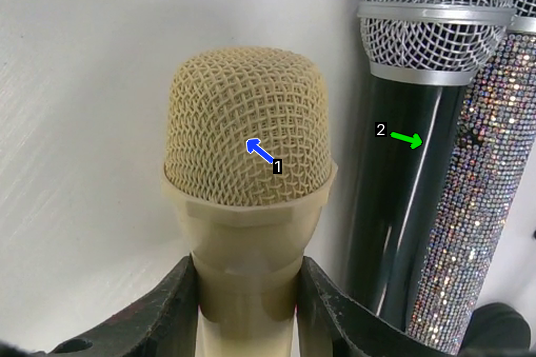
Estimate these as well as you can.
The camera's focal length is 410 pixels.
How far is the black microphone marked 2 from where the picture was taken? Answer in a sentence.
From the viewpoint of this photo, the black microphone marked 2 is 15.1 cm away.
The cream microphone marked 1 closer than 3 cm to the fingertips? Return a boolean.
false
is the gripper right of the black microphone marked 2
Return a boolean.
false
